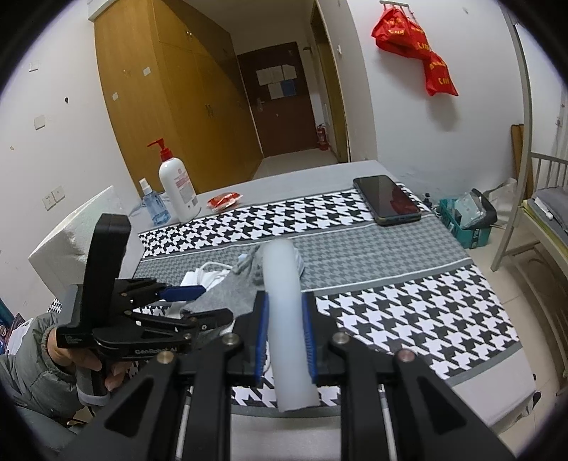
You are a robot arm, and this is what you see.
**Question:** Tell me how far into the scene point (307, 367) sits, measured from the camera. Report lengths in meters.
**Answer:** 0.099 m

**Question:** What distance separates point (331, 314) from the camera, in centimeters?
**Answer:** 20.3 cm

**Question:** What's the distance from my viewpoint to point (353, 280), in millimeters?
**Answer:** 230 mm

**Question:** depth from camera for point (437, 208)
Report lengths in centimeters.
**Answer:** 129.8 cm

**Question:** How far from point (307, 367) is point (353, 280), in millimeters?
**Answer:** 147 mm

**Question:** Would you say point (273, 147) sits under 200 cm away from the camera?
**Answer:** no

